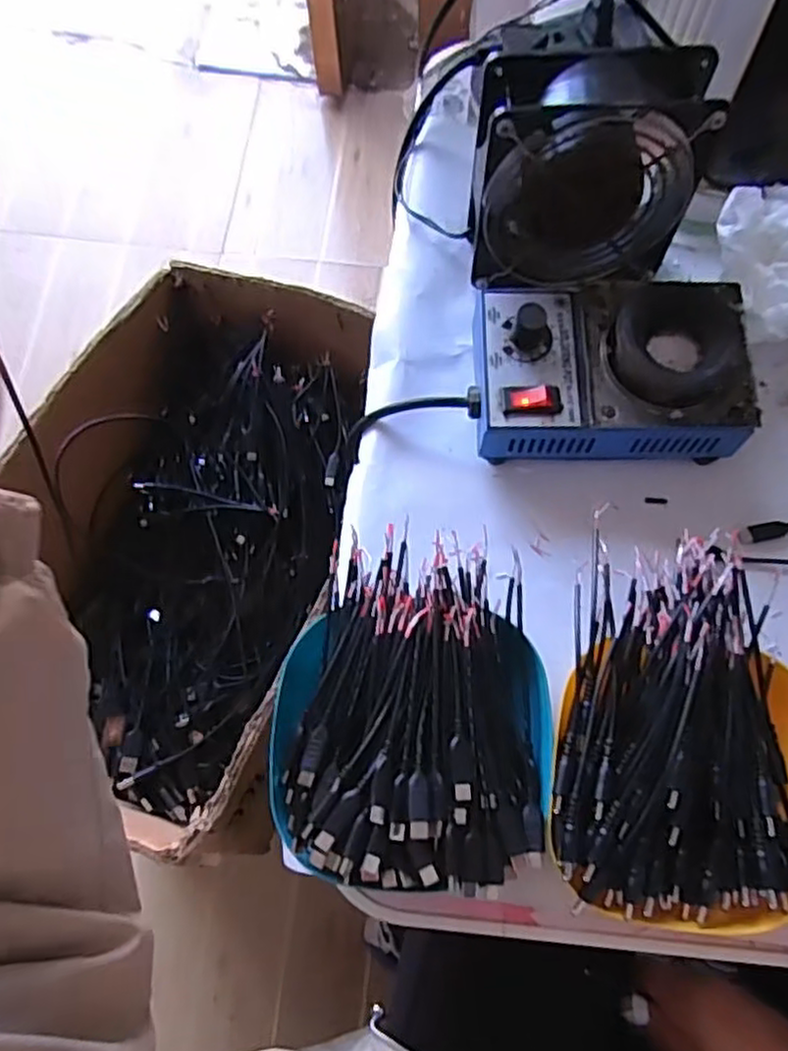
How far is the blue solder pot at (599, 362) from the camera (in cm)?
39.9
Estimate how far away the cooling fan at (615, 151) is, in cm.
39.4
